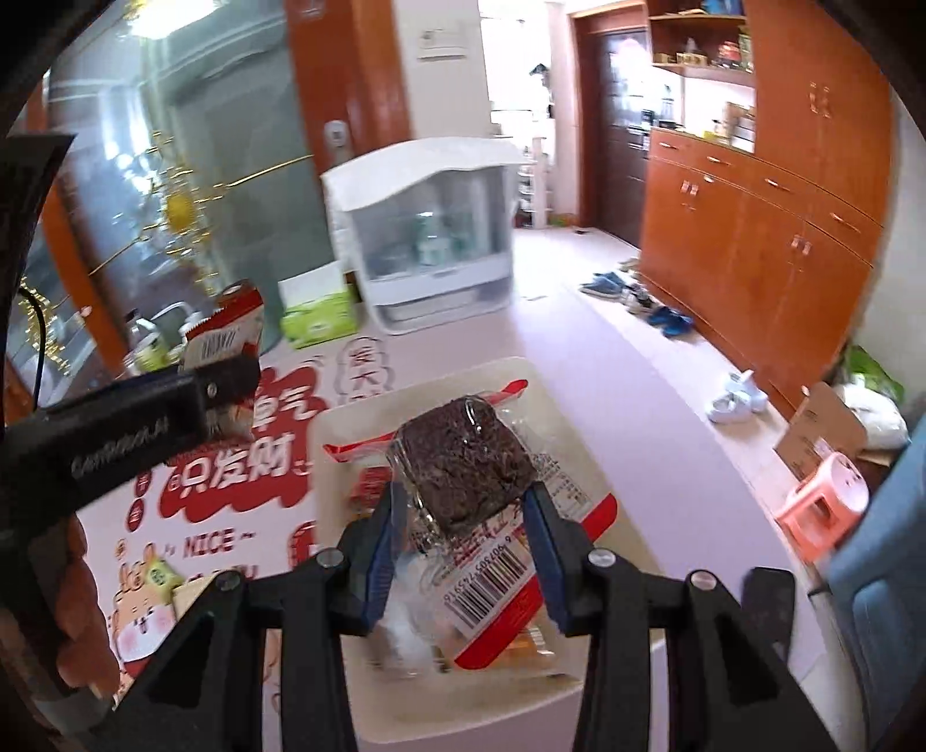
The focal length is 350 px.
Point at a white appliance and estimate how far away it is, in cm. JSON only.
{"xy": [419, 215], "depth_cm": 46.5}
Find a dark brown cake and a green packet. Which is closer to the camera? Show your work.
Dark brown cake: pixel (467, 465), depth ≈ 11.9 cm
Green packet: pixel (323, 319), depth ≈ 56.7 cm
Comparison: 11.9 < 56.7
Answer: dark brown cake
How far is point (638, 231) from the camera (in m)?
2.37
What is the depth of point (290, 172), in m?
0.50
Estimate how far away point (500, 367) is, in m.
0.38
